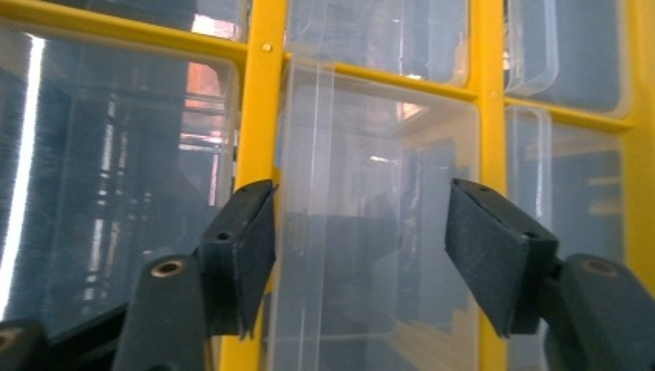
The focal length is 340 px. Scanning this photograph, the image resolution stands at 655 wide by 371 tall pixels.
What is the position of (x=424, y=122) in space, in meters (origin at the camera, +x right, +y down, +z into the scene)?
(0.039, -0.025, 0.135)

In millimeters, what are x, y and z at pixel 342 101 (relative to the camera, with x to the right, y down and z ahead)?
(5, -32, 126)

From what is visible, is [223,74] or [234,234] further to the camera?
[223,74]

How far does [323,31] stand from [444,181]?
2.92 inches

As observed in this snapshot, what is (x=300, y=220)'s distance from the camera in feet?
0.354

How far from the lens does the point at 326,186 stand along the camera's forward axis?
0.359 ft

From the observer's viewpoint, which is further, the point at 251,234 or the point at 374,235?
the point at 374,235

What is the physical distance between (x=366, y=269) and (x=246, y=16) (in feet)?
0.341

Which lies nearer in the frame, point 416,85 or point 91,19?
point 91,19

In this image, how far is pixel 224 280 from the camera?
2.68 inches

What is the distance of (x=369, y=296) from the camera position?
4.93 inches

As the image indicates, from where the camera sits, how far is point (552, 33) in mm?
142

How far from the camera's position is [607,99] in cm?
16.8

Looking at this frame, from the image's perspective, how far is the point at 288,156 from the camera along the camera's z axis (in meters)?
0.110

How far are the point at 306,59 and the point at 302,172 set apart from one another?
0.040 meters

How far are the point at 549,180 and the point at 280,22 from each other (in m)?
0.123

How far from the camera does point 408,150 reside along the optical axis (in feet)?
0.436
